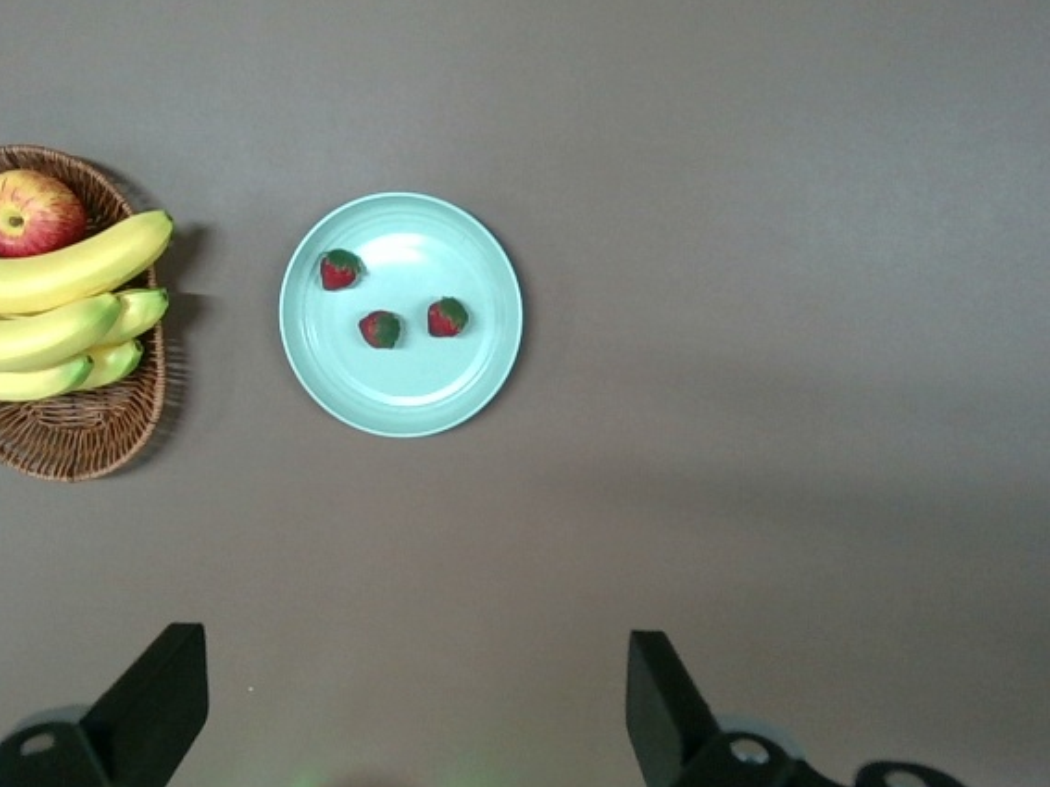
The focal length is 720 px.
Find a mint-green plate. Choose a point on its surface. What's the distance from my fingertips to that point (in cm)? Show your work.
Where the fingertips would meet: at (418, 671), depth: about 16.4 cm
Mint-green plate: at (423, 249), depth: about 58.8 cm
Forward = object depth - fingertip depth = 58.8 - 16.4 = 42.4 cm
Right of the fingertips: about -2.2 cm
Down from the fingertips: about -18.6 cm
Distance = sqrt(forward^2 + right^2 + down^2) = sqrt(42.4^2 + (-2.2)^2 + (-18.6)^2) = 46.4 cm
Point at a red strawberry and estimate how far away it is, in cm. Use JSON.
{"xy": [447, 313], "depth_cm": 56.8}
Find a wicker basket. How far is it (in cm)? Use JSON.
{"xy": [73, 437], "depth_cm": 63.7}
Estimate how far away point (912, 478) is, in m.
0.603
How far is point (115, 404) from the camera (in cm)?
63.2
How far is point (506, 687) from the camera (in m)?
0.668
